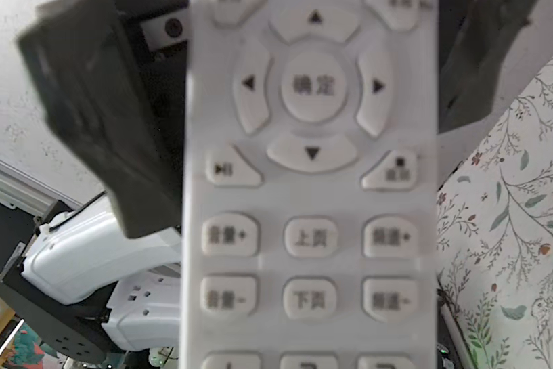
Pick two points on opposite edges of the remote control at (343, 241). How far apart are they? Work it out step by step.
Real size: about 4.4 cm
Opposite edges: (183, 240), (435, 243)
Size in the image = sqrt((435 - 183)^2 + (243 - 240)^2) = 252 px
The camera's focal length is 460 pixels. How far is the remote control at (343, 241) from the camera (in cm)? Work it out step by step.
Depth = focal length * real size / size in the image = 460 * 4.4 / 252 = 8.0 cm
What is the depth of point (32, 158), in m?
0.664
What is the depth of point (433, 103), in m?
0.081
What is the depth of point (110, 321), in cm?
44.7
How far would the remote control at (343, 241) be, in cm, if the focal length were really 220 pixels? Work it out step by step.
Depth = focal length * real size / size in the image = 220 * 4.4 / 252 = 3.8 cm
